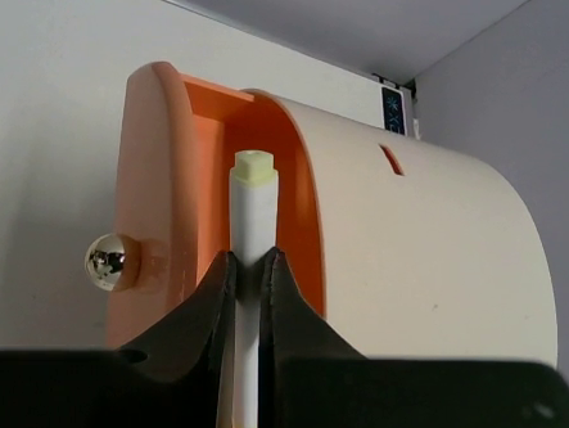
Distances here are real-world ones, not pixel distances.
Going straight from the spot at [216, 291] to the spot at [192, 252] covers 6 centimeters.
The spot at [66, 323] lies at a distance from the spot at [156, 44] of about 27 centimeters.
The camera depth at the spot at [156, 44] is 48 centimeters.
Measured from the camera, the spot at [554, 13] is 54 centimeters away.
Comparing how far the spot at [287, 280] and the spot at [19, 115] are from the camera, the farther is the spot at [19, 115].
